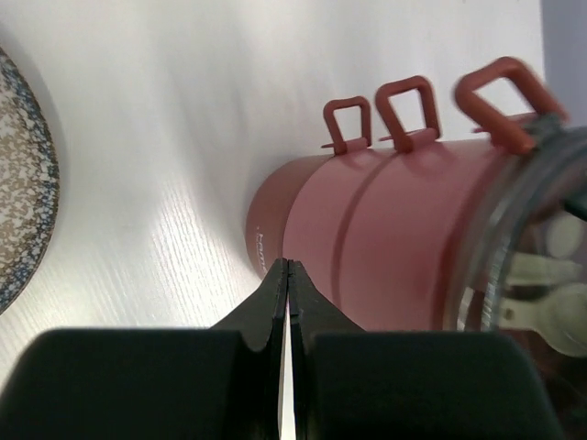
Depth reading at the point at [260, 84] (inches)?
Answer:
12.9
Give the 3D distance separating the point at [5, 149] and the point at [54, 148]. Report lengths in inches.
Answer:
1.3
distance from camera to the point at [5, 149] (inches)?
Answer:
9.5
Tell me how far into the scene the point at [187, 116] sits, measured from the camera. Report lengths in inches.
Answer:
11.8
Would you say the point at [46, 190] sits under 20 in away from the camera? True or false?
Answer:
true
What distance is the point at [76, 84] from the camera at (inches)?
Answer:
10.3
